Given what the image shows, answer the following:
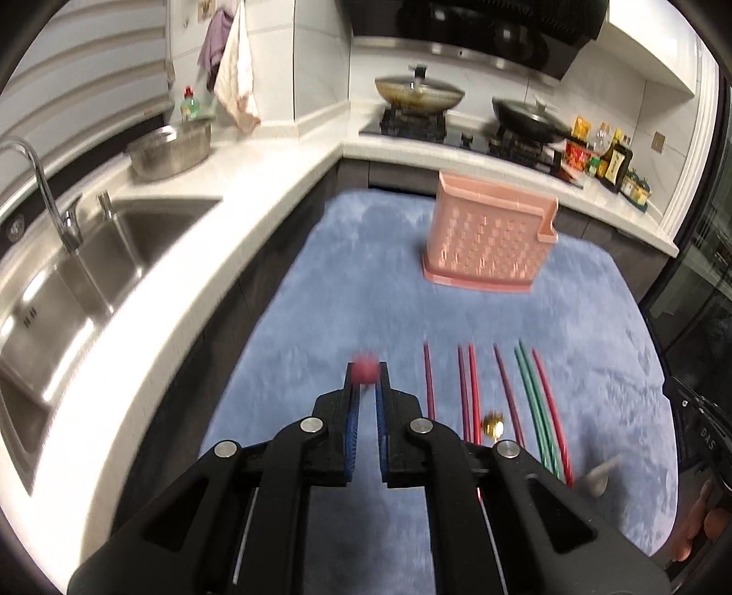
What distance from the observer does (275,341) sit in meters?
0.329

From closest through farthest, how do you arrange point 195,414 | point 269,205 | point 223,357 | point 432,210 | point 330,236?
point 195,414 → point 223,357 → point 269,205 → point 330,236 → point 432,210

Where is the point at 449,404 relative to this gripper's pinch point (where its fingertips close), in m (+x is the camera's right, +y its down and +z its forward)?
(0.091, 0.082, 0.153)

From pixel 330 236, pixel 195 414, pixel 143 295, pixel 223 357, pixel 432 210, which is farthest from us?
pixel 432 210

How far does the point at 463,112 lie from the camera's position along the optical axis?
3.329 feet

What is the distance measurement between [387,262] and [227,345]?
278mm

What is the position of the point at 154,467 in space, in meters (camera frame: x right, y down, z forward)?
(-0.241, 0.194, 0.206)

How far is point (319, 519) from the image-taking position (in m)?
0.197

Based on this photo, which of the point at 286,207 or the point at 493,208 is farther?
the point at 286,207

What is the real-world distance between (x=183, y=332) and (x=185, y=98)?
32.34 inches

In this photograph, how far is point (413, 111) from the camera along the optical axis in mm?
850

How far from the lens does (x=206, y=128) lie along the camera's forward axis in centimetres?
53.4

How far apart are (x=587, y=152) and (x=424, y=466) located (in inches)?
54.02

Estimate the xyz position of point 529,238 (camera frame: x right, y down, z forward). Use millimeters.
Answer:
(220, -80, 332)

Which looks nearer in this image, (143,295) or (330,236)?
(143,295)

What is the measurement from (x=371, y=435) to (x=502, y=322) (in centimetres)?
23.8

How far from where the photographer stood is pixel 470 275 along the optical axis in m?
0.394

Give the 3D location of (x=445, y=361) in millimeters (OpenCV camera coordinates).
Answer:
(94, 76, 321)

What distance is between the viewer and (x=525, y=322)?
365mm

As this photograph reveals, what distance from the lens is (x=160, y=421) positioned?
227 mm

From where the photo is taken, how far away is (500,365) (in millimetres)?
314

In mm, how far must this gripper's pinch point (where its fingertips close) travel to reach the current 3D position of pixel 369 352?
198

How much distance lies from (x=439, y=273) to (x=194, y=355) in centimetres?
35.2

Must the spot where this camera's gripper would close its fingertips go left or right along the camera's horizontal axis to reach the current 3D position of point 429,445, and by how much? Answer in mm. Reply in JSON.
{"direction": "right", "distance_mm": 17}

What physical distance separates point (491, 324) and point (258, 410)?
0.313 metres

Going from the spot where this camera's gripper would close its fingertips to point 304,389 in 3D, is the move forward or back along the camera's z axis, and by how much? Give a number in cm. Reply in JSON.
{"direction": "forward", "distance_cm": 15.9}

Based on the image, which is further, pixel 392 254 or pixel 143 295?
pixel 392 254
